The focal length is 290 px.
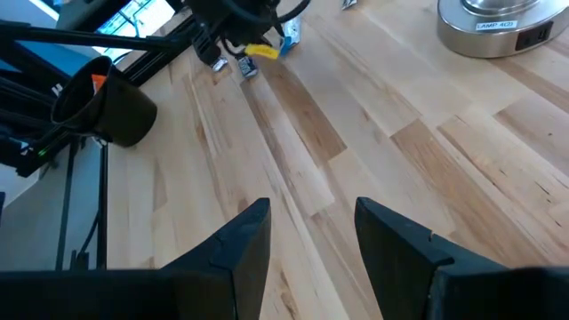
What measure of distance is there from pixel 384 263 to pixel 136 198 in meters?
0.495

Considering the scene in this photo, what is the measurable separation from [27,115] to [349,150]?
3.016 meters

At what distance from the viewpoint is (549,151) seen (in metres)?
0.252

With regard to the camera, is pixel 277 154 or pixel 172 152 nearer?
pixel 277 154

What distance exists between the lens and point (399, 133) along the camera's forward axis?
323mm

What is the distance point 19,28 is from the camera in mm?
509

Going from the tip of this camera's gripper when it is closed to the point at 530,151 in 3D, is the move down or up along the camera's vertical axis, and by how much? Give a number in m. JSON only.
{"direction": "up", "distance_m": 0.026}

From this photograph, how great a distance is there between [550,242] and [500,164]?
0.073 metres

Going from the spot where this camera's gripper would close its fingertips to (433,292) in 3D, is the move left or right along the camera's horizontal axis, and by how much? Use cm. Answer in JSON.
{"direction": "right", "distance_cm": 1.9}

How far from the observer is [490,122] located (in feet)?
0.937

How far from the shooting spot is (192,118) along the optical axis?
20.14 inches

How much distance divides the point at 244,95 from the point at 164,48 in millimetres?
284

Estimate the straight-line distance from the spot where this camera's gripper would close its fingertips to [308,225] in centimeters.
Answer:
22.2

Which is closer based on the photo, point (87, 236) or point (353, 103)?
point (353, 103)

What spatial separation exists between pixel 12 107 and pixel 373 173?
10.017ft

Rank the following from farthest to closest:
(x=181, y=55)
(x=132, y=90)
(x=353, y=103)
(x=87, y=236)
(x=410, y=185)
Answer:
(x=181, y=55)
(x=132, y=90)
(x=87, y=236)
(x=353, y=103)
(x=410, y=185)

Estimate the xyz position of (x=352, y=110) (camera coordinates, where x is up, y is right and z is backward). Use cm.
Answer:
(6.3, 7.9, -36.6)

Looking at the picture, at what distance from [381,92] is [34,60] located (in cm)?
64.6

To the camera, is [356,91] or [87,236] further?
[87,236]

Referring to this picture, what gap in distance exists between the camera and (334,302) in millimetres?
277

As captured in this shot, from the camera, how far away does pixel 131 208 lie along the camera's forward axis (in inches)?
18.84

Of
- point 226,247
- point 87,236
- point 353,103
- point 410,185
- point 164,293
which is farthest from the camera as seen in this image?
point 87,236

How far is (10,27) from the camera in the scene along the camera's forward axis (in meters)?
0.501

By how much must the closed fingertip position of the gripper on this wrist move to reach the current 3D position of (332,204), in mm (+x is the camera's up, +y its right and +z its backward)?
(-31, 38, -213)

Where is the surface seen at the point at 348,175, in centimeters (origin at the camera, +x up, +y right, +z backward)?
(-1.8, 6.7, -32.9)

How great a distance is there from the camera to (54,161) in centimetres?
72.5

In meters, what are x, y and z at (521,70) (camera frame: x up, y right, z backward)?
(0.092, 0.239, -0.294)
